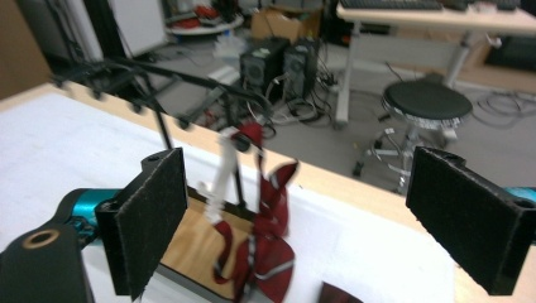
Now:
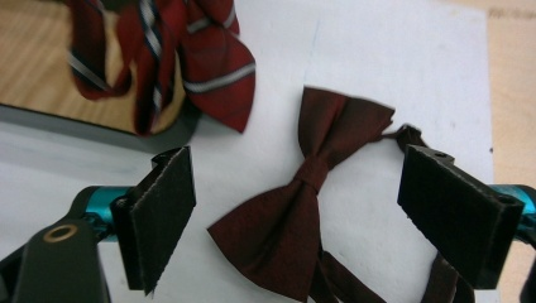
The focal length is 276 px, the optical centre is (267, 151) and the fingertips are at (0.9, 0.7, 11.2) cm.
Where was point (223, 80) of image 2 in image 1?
[275, 270]
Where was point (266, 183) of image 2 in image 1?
out of view
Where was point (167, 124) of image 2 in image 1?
[243, 299]
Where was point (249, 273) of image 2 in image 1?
out of view
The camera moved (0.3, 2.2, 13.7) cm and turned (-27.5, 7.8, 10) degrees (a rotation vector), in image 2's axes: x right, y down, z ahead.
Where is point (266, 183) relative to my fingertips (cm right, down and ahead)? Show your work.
Same point in image 1: out of view, so can't triangulate
Depth by eye ≈ 16.0 cm
Right of the camera = (x − centre x) × depth ÷ focal length = (266 − 267) × 16.0 ÷ 276 = -0.1 cm
Down from the camera = (y − centre y) × depth ÷ focal length = (183 − 151) × 16.0 ÷ 276 = 1.9 cm
From the fingertips = (right, down, depth) − fingertips = (-0.1, 1.9, 16.0) − (0.9, 0.7, 11.2) = (-1.0, 1.2, 4.8) cm
If I closed now, would that point be between the fingertips? no
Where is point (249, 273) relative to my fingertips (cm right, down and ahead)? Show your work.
Same point in image 1: out of view, so can't triangulate
Depth by eye ≈ 13.3 cm
Right of the camera = (x − centre x) × depth ÷ focal length = (249 − 267) × 13.3 ÷ 276 = -0.9 cm
Down from the camera = (y − centre y) × depth ÷ focal length = (273 − 151) × 13.3 ÷ 276 = 5.9 cm
From the fingertips = (right, down, depth) − fingertips = (-0.9, 5.9, 13.3) − (0.9, 0.7, 11.2) = (-1.8, 5.2, 2.1) cm
If I closed now, would that point be between the fingertips? no
